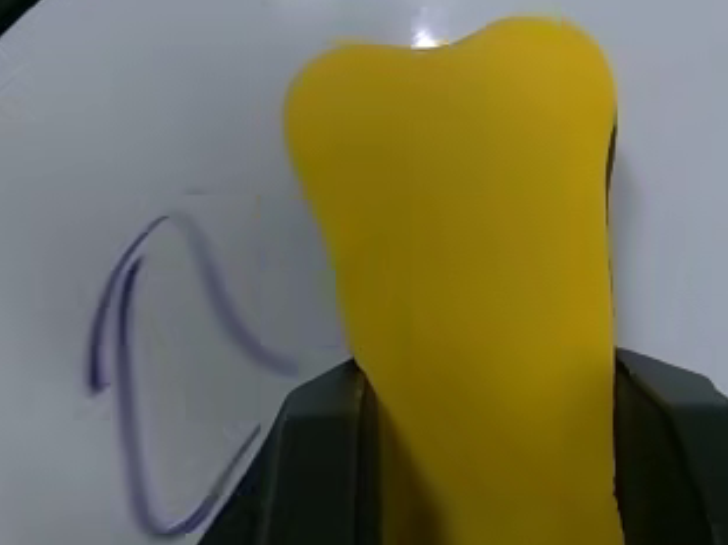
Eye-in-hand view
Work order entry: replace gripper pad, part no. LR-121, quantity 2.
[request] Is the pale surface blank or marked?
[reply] Marked with curved lines
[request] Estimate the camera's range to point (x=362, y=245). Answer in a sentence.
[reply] Judging by eye, point (x=362, y=245) is 3.7 in from the camera.
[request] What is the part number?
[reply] The part number is LR-121.
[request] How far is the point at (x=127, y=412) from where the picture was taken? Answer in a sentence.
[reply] The estimated depth of the point at (x=127, y=412) from the camera is 5.0 in.
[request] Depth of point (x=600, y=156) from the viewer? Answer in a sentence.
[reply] Along the camera's viewing axis, point (x=600, y=156) is 3.7 in out.
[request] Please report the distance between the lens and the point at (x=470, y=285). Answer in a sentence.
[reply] The point at (x=470, y=285) has a depth from the camera of 3.6 in.
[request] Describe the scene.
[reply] A large, smooth yellow object with a wavy top edge fills much of the view, with dark gripper fingers on either side of it near the bottom. Behind it is a pale, slightly shiny surface. Curved purple-blue marker lines are drawn on that surface to the left.
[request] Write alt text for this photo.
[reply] A yellow object between dark gripper fingers in front of a pale surface with purple-blue marker strokes.
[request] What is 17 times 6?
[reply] 17 times 6 is 102.
